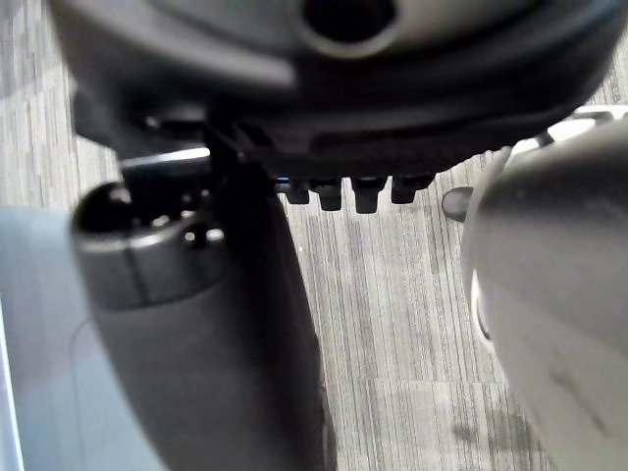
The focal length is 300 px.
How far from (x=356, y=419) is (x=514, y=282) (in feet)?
2.449

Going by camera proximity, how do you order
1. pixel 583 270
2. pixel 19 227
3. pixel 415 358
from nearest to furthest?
pixel 583 270 < pixel 19 227 < pixel 415 358

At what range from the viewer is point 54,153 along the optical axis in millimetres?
1018

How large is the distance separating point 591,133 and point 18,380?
409 mm

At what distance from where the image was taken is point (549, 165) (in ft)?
0.341

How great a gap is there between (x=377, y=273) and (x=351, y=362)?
231 mm

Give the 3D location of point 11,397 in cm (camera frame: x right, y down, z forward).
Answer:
(-26.0, 13.2, 24.3)

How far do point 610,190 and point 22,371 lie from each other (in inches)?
15.64

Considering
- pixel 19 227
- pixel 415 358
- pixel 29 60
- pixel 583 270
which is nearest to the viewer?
pixel 583 270

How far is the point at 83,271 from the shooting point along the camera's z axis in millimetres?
49

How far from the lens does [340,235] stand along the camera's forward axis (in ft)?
2.260

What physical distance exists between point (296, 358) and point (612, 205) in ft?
0.299

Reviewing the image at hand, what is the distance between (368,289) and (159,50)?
2.187 feet

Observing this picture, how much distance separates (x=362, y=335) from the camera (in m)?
0.699

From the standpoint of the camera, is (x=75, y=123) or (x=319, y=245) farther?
(x=319, y=245)

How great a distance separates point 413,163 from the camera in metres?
0.077

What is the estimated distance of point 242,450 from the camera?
64mm

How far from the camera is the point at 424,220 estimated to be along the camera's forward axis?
61.9 cm

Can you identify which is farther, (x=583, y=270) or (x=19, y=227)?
(x=19, y=227)

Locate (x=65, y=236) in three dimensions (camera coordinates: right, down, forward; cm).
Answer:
(-25.7, -0.4, 30.0)

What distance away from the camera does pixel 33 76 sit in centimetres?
102.3

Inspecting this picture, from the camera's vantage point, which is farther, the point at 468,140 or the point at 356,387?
the point at 356,387

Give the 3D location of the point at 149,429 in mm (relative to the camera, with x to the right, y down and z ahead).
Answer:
(-37, 41, 64)
